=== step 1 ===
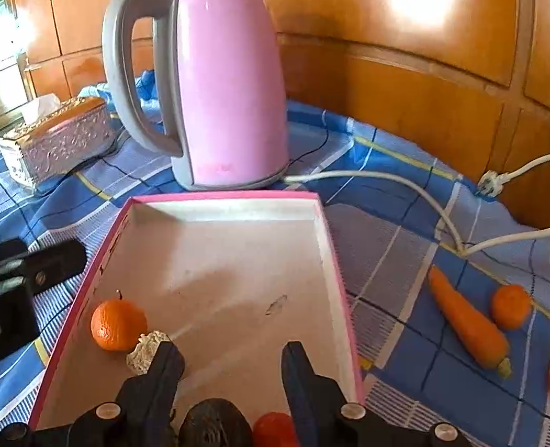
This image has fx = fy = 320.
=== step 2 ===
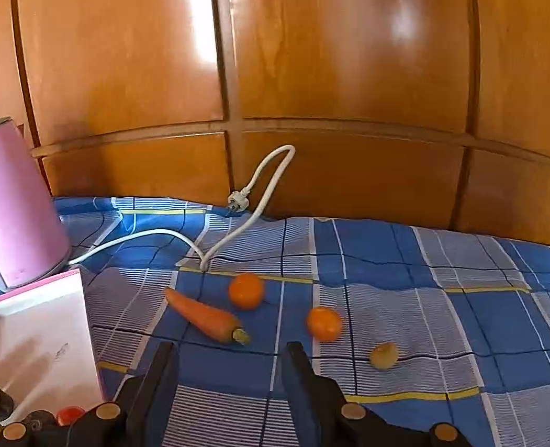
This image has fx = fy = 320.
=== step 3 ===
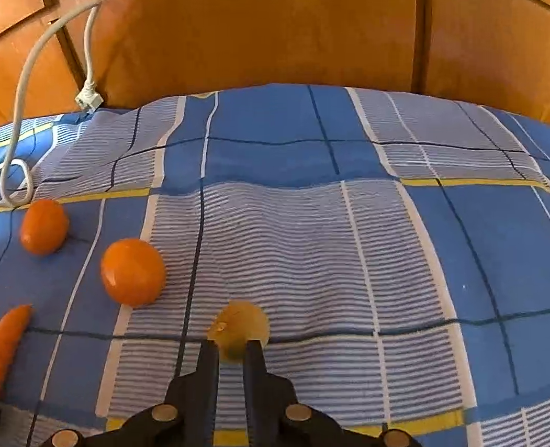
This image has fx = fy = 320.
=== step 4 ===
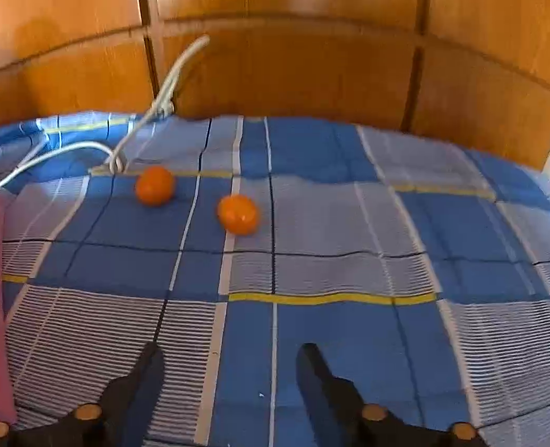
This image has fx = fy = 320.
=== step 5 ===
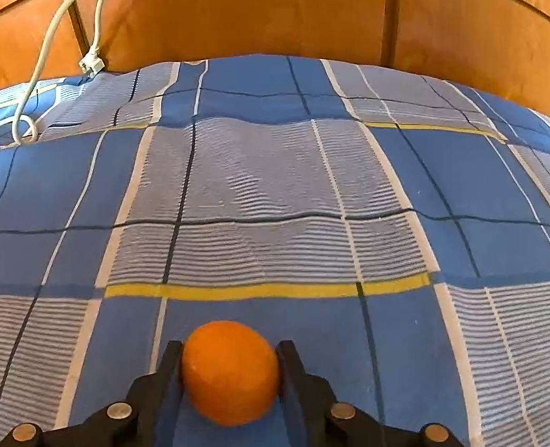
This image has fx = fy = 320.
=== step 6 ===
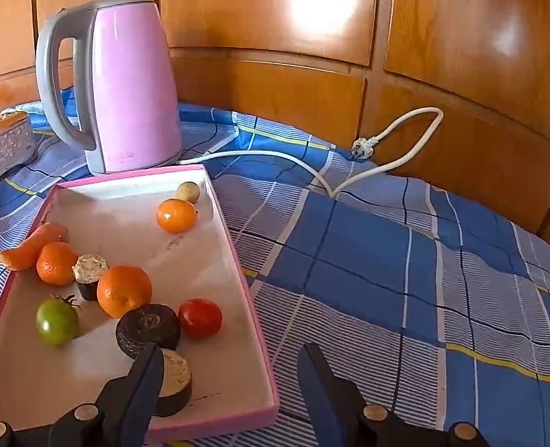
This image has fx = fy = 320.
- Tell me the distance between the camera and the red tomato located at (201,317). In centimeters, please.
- 19.7 centimeters
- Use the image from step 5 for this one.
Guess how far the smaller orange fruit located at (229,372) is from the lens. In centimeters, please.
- 9.0 centimeters
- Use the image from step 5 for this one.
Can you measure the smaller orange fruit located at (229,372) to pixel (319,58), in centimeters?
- 38.8 centimeters
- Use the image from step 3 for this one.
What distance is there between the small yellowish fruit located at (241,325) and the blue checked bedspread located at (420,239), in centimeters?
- 11.4 centimeters
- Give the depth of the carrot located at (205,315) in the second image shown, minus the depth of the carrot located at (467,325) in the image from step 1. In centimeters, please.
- 9.3 centimeters
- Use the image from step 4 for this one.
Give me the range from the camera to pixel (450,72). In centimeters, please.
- 41.7 centimeters
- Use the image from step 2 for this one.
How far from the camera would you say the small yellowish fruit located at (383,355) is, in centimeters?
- 26.7 centimeters
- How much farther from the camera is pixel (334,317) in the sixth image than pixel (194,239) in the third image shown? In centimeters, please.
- 6.3 centimeters
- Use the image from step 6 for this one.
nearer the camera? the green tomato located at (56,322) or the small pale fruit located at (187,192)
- The green tomato
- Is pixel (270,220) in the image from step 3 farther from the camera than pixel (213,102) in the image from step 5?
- No
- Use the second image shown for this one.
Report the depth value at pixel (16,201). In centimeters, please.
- 31.5 centimeters
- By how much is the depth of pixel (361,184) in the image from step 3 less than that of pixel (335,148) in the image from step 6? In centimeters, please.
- 29.4 centimeters
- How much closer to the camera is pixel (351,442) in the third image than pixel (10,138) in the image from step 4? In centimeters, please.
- 34.0 centimeters
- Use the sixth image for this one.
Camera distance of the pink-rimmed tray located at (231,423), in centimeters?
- 13.9 centimeters
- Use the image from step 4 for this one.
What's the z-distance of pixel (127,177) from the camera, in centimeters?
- 32.6 centimeters
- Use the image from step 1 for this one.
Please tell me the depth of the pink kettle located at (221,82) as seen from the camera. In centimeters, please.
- 27.8 centimeters
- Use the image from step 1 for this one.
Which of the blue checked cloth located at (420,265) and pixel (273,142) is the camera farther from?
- Pixel (273,142)
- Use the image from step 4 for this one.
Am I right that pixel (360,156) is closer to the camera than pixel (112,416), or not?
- No
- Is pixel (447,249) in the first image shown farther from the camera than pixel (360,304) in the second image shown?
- No
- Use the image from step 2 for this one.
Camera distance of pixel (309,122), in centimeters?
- 46.2 centimeters
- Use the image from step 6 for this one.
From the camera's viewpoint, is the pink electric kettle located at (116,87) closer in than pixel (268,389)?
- No
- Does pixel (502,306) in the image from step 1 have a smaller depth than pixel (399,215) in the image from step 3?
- No
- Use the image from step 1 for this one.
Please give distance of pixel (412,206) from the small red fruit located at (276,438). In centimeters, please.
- 27.9 centimeters
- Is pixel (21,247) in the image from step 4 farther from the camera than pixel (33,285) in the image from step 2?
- No
